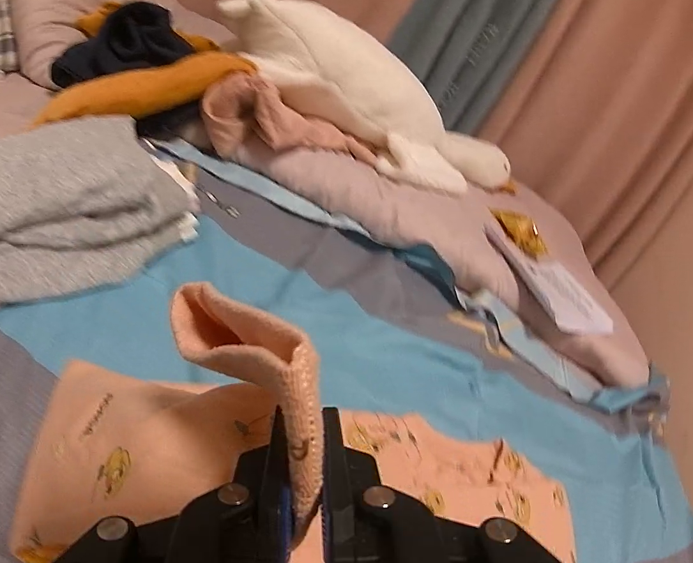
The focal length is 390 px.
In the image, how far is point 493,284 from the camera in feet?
1.857

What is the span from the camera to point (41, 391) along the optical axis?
0.603ft

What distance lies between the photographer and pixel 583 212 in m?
1.294

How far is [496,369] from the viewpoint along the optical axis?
45.9cm

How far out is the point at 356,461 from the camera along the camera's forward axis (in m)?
0.090

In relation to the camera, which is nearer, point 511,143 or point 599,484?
point 599,484

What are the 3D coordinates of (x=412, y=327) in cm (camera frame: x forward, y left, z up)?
(42.1, -7.2, -4.9)

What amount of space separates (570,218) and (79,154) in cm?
151.2

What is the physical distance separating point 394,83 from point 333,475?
0.696 m

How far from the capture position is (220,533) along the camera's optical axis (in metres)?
0.060

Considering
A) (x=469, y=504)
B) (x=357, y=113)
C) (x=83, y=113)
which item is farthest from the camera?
(x=357, y=113)

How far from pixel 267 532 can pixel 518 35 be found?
1.388m

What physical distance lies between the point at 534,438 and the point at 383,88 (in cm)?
58.8

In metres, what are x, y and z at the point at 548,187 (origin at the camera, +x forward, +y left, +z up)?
(1.271, -0.741, 0.353)

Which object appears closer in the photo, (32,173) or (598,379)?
(32,173)

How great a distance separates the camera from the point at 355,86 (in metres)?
0.606

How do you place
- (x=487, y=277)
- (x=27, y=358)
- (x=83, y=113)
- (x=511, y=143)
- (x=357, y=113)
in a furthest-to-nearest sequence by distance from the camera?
1. (x=511, y=143)
2. (x=357, y=113)
3. (x=487, y=277)
4. (x=83, y=113)
5. (x=27, y=358)

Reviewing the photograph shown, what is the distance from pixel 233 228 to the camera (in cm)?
42.0

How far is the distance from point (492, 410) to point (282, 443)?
367 millimetres

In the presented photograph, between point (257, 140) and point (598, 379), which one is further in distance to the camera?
point (598, 379)

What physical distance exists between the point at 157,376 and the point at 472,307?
41.1 cm

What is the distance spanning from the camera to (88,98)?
345 mm

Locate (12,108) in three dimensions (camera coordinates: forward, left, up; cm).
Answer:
(39.1, 49.6, 28.7)
